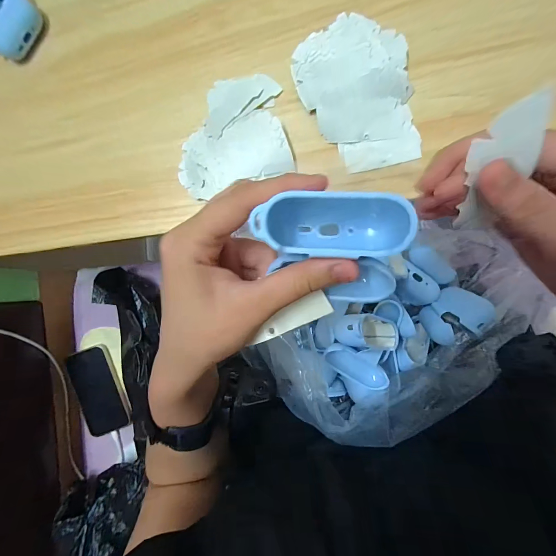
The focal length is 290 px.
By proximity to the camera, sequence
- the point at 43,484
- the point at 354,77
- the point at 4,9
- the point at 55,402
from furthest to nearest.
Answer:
the point at 55,402 > the point at 43,484 > the point at 4,9 > the point at 354,77

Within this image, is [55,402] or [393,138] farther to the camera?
[55,402]

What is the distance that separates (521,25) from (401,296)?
0.268m

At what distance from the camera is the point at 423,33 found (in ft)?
1.051

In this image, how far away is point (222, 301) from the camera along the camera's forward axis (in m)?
0.143

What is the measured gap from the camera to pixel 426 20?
319mm

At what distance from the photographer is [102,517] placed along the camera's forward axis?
420 millimetres

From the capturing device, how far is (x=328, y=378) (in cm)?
28.4

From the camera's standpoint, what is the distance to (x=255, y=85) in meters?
0.302

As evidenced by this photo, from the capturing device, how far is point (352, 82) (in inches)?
10.82

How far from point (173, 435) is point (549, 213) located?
10.07 inches

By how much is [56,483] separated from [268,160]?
0.564 m

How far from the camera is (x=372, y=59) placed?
268mm

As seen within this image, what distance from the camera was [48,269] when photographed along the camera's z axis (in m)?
0.479

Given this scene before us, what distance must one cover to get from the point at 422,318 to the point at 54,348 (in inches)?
22.41

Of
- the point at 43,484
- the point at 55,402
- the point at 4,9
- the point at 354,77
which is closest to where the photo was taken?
the point at 354,77

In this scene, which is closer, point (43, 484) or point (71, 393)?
point (43, 484)

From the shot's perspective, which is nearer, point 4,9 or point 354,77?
point 354,77

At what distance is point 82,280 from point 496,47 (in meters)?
0.633

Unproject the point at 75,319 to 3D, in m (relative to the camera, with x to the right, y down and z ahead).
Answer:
(-0.365, 0.073, 0.509)

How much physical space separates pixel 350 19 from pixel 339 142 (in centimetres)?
10.3

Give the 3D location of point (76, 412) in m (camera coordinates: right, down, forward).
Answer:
(-0.368, 0.244, 0.511)

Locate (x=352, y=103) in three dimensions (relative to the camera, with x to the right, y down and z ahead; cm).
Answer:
(6.8, -16.2, 28.1)
